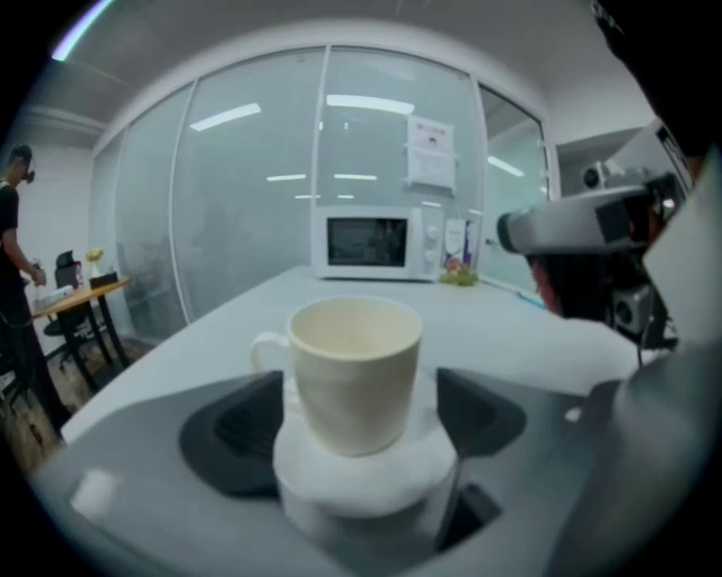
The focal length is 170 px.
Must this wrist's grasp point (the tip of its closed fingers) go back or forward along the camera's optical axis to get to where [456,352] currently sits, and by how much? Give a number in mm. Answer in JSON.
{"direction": "forward", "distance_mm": 105}

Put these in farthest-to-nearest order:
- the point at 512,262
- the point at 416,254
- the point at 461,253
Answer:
the point at 512,262 > the point at 461,253 > the point at 416,254

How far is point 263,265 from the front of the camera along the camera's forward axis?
0.902 meters

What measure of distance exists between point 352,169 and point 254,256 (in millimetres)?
736

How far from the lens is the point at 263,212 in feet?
2.688

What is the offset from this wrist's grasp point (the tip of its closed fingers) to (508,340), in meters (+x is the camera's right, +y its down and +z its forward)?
(0.238, 0.033, 0.119)

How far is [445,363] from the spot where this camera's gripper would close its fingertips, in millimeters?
135

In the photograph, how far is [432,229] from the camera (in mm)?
498

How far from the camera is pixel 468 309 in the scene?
1.171 ft

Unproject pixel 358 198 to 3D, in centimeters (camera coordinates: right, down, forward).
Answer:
(-2.4, -49.2, 85.4)

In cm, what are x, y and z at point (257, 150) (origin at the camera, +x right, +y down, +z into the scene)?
(-59.4, -79.2, 71.2)

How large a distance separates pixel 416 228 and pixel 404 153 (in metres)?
0.655

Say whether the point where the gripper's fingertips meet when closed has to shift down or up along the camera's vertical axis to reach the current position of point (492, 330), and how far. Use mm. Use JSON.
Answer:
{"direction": "down", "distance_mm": 22}

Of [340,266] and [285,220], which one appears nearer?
[340,266]

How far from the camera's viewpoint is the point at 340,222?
1.703 feet

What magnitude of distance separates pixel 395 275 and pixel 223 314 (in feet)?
1.595

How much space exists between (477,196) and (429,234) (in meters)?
0.792

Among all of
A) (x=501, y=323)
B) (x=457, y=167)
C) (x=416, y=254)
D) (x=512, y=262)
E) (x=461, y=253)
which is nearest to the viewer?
(x=501, y=323)

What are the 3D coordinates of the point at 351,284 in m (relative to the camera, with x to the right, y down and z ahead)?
(-0.035, -0.016, 0.536)

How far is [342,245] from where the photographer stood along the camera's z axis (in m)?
0.537

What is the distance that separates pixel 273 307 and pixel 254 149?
1006mm

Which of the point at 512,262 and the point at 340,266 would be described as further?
the point at 512,262

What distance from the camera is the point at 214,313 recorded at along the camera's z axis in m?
0.293

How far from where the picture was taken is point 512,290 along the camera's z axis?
508 mm

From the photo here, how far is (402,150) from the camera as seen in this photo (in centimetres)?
79.4

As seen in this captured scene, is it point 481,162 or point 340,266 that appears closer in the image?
point 340,266

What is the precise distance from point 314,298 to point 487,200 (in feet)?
3.958
